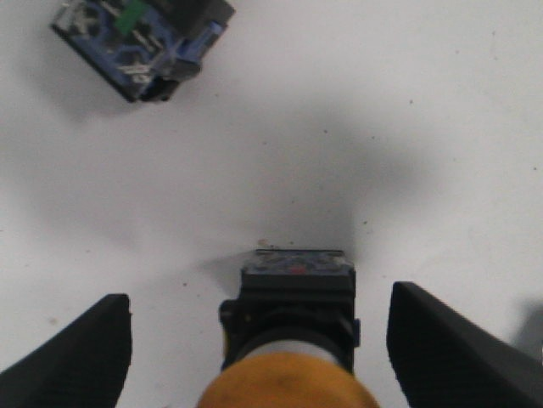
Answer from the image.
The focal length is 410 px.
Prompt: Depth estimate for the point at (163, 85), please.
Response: About 5 inches.

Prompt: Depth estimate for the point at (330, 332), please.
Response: About 4 inches.

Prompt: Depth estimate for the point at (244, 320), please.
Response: About 4 inches.

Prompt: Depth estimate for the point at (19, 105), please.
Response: About 6 inches.

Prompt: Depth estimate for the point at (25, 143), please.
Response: About 6 inches.

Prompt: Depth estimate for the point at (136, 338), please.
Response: About 6 inches.

